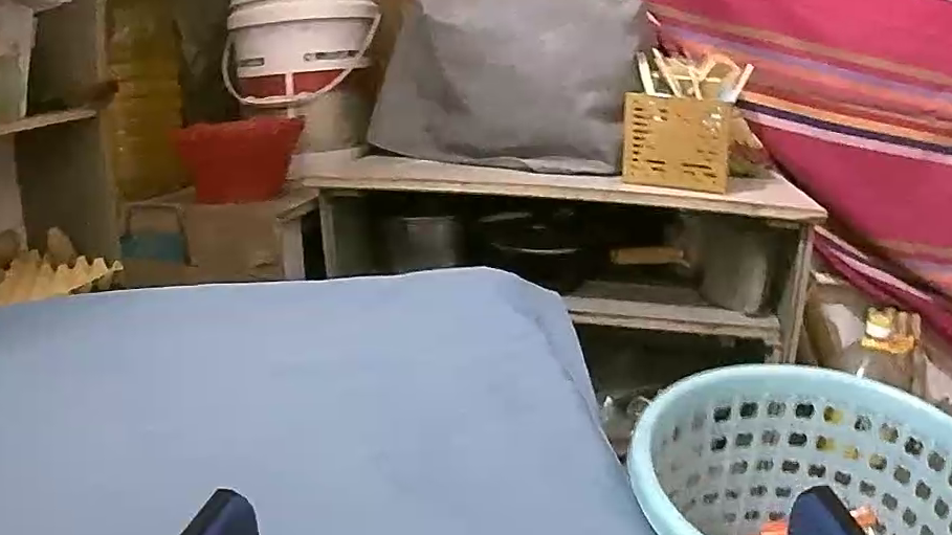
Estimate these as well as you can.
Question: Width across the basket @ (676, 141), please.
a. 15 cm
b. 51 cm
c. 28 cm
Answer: a.

